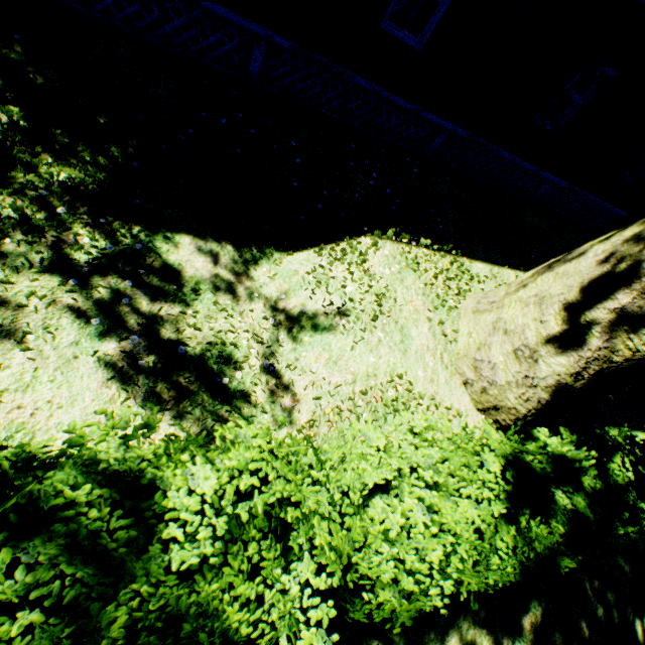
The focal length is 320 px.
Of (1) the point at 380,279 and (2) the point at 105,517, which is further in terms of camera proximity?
(1) the point at 380,279

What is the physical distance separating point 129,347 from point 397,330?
354 cm

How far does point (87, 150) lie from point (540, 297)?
6667mm

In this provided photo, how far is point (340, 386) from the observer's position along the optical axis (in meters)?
4.18

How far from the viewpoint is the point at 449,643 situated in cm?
361

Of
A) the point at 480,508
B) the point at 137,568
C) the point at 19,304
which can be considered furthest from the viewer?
the point at 19,304

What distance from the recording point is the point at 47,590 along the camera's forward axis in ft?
4.48

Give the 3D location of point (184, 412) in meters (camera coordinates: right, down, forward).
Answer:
(-1.49, 0.98, 3.49)

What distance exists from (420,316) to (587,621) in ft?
14.7

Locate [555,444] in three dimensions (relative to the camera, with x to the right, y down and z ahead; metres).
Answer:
(2.37, 1.24, 3.27)

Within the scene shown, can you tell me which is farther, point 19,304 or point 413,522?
point 19,304

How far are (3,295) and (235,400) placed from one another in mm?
2538

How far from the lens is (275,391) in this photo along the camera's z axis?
409 centimetres

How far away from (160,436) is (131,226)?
8.78ft

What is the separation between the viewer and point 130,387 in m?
3.38

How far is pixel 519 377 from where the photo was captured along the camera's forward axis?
4500 mm

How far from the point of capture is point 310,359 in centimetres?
432

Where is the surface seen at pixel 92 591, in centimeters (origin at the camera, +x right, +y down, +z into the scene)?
(-107, 124, 149)

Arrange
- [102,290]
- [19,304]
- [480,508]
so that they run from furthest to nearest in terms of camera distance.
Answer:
1. [102,290]
2. [19,304]
3. [480,508]

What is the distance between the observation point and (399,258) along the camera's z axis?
5727 millimetres

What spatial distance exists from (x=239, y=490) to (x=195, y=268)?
3.14 meters

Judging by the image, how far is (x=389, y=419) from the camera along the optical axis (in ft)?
13.5

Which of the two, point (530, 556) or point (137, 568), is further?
point (530, 556)
